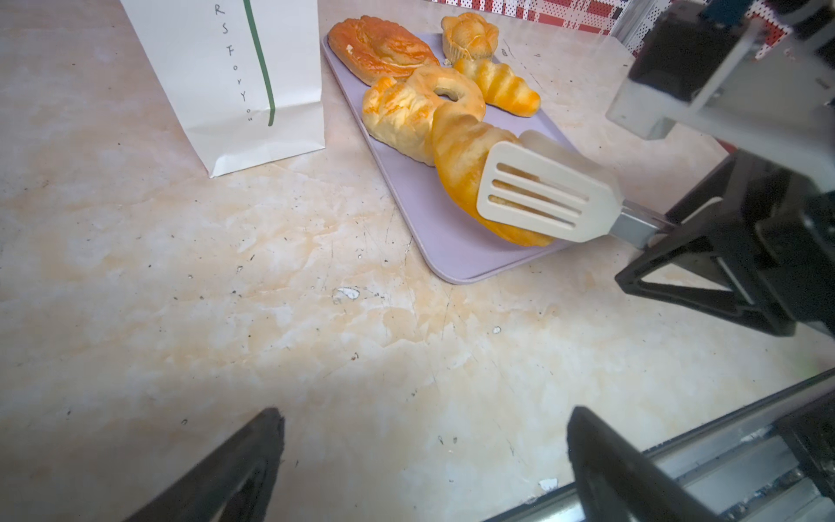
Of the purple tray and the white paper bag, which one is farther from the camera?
purple tray
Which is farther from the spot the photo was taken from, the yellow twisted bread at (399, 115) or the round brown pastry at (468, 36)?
round brown pastry
